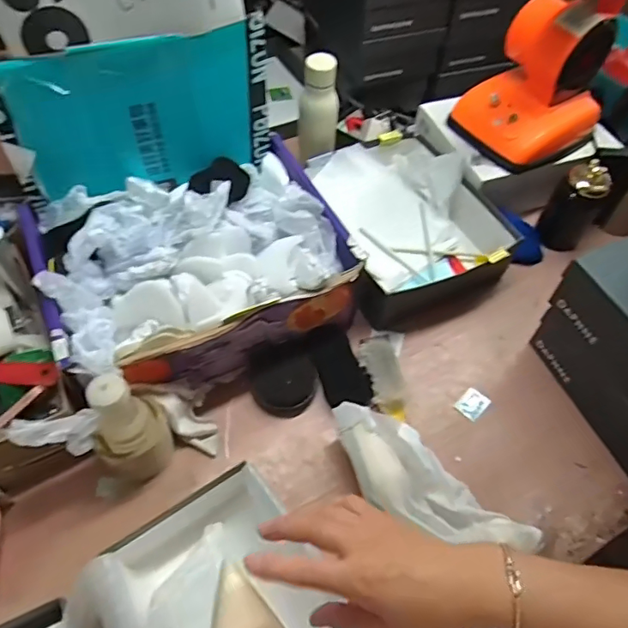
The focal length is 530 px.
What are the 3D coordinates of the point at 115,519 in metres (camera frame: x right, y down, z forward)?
(-0.245, 0.254, 0.656)

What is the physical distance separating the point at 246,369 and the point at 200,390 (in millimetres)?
73

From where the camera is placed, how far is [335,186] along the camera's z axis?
0.905m

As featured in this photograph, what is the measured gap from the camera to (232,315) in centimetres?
66.8

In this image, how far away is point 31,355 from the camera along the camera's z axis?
72.5 centimetres

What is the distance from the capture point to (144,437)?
0.620 m

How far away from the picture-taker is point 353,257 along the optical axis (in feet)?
2.407

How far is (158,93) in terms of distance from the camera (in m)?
0.690

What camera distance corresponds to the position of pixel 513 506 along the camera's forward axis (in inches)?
26.64

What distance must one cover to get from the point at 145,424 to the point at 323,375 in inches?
10.19

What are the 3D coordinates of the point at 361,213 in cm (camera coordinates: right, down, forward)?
(8.1, -17.1, 89.9)

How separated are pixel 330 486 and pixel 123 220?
445mm

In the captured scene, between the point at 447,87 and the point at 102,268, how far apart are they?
30.10 inches

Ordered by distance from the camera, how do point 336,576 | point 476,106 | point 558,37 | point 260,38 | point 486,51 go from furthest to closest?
1. point 486,51
2. point 476,106
3. point 558,37
4. point 260,38
5. point 336,576

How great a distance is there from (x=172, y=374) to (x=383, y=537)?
0.401 m

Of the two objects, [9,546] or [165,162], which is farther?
[165,162]

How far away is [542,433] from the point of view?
2.409 feet

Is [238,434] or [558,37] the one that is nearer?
[238,434]

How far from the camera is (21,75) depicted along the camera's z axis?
615mm

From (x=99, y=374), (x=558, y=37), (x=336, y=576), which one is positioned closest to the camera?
(x=336, y=576)

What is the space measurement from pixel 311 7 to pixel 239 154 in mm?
501

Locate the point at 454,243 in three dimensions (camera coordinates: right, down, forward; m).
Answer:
(0.236, -0.119, 0.892)

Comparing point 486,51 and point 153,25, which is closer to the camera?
point 153,25
